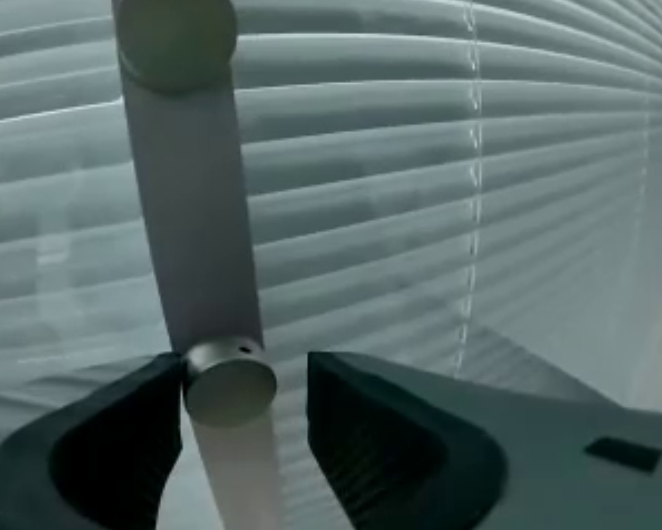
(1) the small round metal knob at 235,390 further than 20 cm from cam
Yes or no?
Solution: no
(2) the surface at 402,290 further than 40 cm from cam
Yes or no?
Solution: no
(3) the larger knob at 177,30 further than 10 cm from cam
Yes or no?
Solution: no
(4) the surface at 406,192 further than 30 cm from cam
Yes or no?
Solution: no
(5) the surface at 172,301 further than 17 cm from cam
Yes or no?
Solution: no
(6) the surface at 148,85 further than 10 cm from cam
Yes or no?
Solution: no
